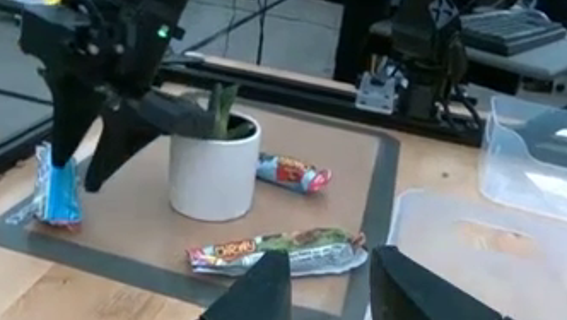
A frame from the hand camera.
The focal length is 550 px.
Find the depth of the point at (193, 149).
a. 291 mm b. 440 mm
b.
What's the front-to-back distance from the point at (227, 315) to the point at (294, 148), relative to the camera?
a. 394 mm b. 805 mm c. 563 mm d. 1151 mm
c.
nearer the camera? the point at (99, 242) or the point at (502, 180)
a. the point at (502, 180) b. the point at (99, 242)
b.
Guess how far the point at (98, 5) is from the lens.
a. 372 mm b. 1686 mm c. 175 mm d. 792 mm
a.
Estimate depth: the point at (427, 189).
a. 345 mm b. 1013 mm c. 1738 mm d. 591 mm
d.
